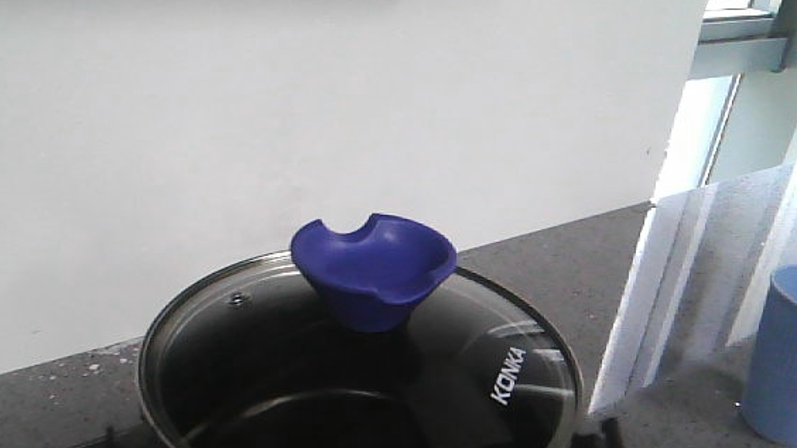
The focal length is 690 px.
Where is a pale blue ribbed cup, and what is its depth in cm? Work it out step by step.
Location: (782, 402)
Edges: (781, 267), (781, 443)
Span in pixels = 443 - 267 = 176 px
Physical span ≈ 11.7 cm
Distance from the camera = focal length * physical span / span in pixels = 690 * 11.7 / 176 = 45.9 cm
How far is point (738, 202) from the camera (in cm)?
83.5
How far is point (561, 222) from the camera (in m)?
0.76
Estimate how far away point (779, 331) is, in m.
0.46
